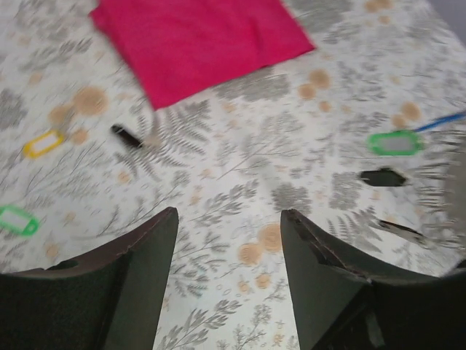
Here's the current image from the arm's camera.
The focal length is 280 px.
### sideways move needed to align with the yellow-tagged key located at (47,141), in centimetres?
23.3 centimeters left

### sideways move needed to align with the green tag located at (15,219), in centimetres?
24.9 centimeters left

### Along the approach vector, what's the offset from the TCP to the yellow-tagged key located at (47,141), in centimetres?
Approximately 18.3 centimeters

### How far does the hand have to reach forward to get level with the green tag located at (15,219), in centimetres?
Approximately 9.1 centimeters

